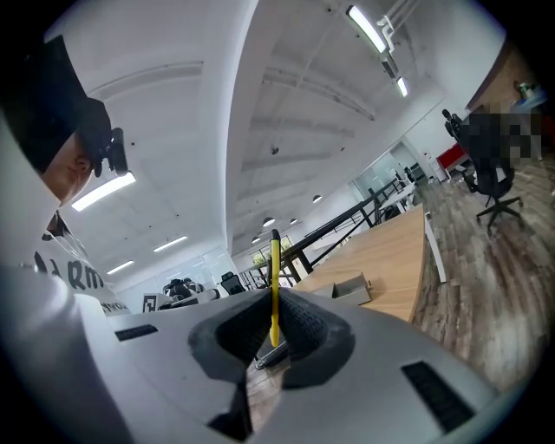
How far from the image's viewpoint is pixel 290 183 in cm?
607.4

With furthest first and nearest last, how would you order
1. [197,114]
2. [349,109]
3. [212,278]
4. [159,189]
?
[212,278] → [349,109] → [159,189] → [197,114]

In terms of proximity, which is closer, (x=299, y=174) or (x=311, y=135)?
(x=311, y=135)

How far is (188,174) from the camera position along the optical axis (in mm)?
2814

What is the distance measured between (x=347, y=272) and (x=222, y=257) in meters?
5.235

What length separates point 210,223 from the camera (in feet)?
17.599

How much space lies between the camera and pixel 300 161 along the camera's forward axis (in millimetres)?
4866

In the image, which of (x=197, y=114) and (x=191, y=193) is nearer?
(x=197, y=114)

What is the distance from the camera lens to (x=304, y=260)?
1.216m

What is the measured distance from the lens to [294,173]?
5565 mm

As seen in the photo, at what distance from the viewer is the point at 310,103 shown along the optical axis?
2497 millimetres

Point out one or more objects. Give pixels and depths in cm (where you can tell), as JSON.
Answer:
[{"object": "knife", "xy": [275, 291]}, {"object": "box", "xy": [351, 288], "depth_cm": 42.0}]

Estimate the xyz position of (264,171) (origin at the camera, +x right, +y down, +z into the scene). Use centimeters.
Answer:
(-44.6, -184.8, 443.2)

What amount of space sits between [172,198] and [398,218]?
185.56 inches

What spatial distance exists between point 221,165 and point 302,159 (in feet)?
13.294

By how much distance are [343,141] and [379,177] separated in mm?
2481

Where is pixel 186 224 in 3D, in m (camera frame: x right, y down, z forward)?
(-3.533, 0.031, 4.561)

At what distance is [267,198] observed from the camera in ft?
19.727
